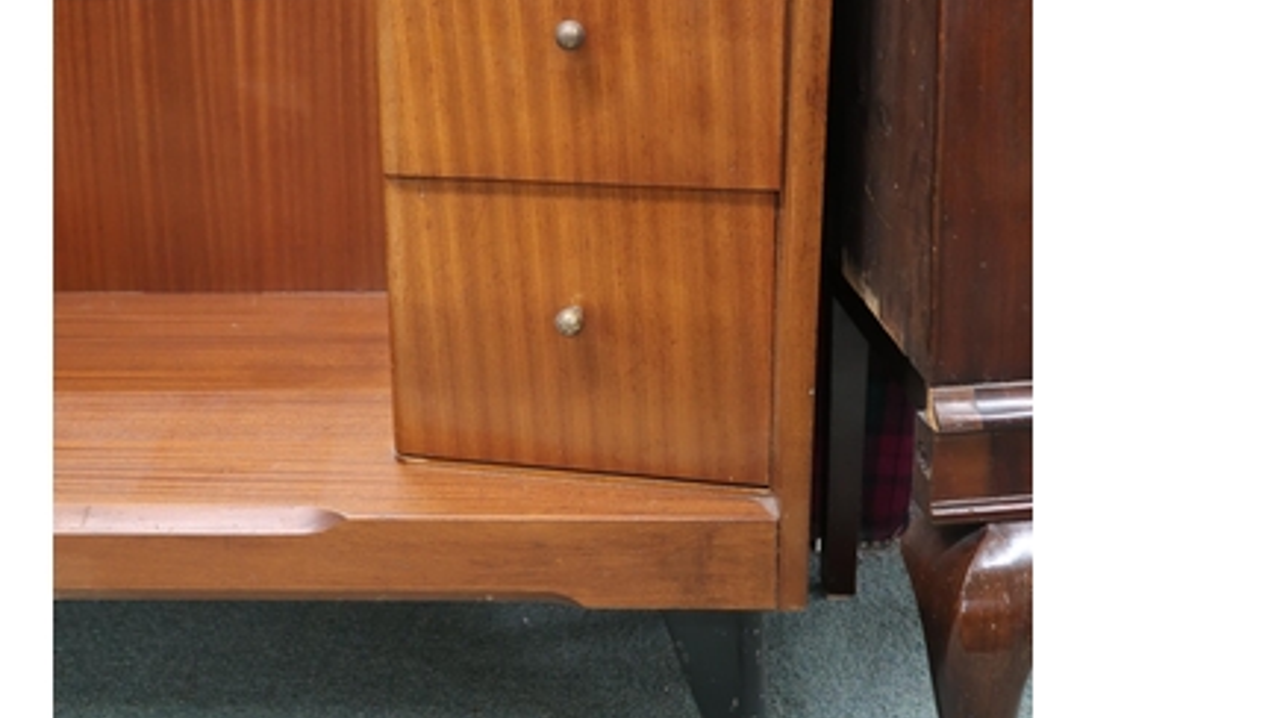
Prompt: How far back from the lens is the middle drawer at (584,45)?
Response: 1.27 m

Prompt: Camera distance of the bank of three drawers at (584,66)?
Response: 1.28 m

